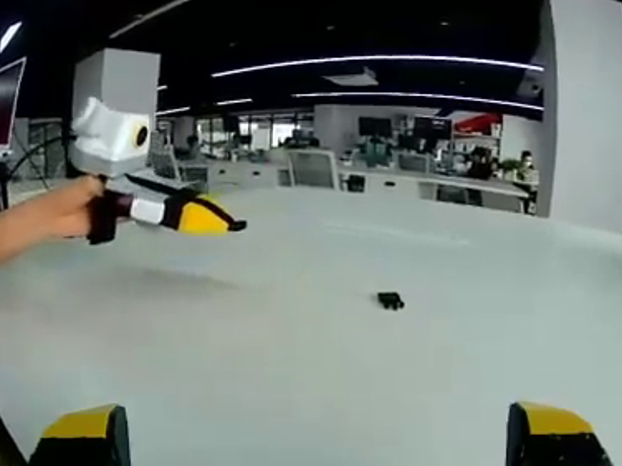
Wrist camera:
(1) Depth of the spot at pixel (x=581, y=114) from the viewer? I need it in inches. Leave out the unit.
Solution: 94.1
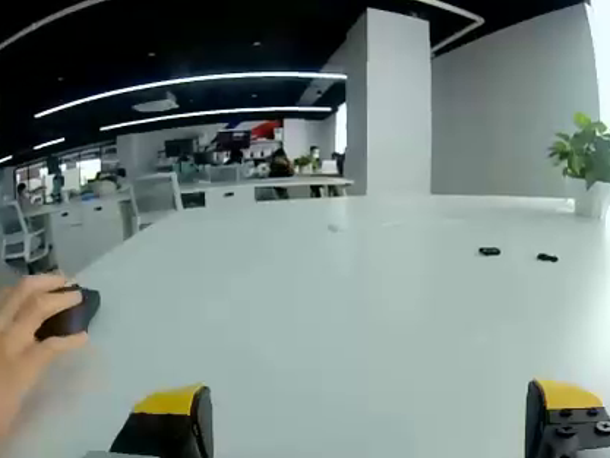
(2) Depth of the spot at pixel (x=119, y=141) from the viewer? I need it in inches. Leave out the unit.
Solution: 194.4
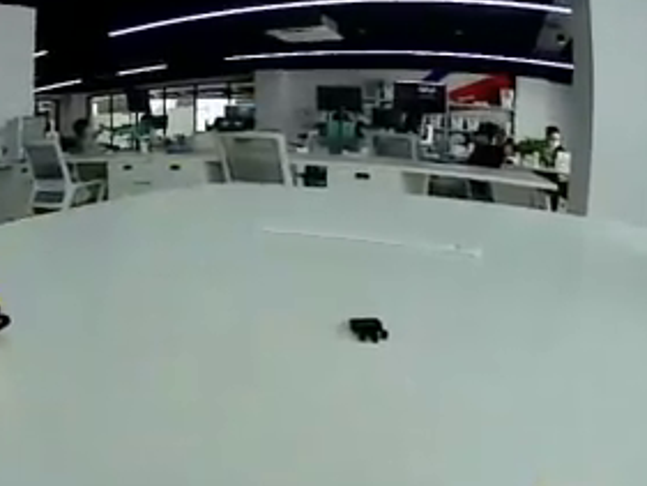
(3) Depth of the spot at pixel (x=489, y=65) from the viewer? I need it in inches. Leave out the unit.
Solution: 205.7
